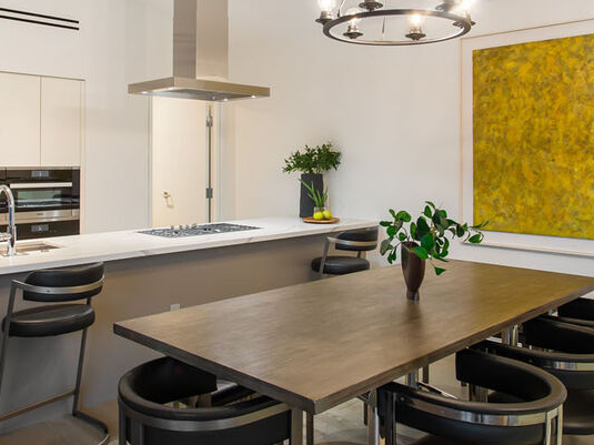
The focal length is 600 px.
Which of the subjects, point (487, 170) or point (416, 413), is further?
point (487, 170)

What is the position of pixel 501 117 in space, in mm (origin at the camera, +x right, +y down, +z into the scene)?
(1437, -753, 4256)

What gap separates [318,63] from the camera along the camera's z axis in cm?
545

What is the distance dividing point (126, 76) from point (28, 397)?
3.39m

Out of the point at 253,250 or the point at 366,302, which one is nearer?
the point at 366,302

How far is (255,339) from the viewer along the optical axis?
1992 mm

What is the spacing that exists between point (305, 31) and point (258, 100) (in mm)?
936

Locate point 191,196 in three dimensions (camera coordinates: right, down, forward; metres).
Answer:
(-1.15, -0.29, 6.43)

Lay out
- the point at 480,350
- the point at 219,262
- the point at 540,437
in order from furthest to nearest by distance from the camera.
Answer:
the point at 219,262 → the point at 480,350 → the point at 540,437

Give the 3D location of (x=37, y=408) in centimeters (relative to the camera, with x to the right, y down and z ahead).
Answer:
(-139, 99, 322)

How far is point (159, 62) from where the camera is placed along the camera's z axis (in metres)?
5.87

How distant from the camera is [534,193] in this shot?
4159 mm

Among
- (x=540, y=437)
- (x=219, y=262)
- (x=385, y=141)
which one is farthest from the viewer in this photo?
(x=385, y=141)

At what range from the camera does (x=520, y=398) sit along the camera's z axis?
2.03 m

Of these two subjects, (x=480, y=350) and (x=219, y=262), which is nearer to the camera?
(x=480, y=350)

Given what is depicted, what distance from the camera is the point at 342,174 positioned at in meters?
5.35

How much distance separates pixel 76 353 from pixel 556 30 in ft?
11.9

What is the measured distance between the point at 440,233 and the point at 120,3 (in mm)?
4326

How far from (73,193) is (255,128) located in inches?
75.2

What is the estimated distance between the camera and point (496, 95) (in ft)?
14.0

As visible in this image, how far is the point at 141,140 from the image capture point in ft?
18.9

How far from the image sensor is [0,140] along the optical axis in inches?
190

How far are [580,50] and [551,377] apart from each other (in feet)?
9.14
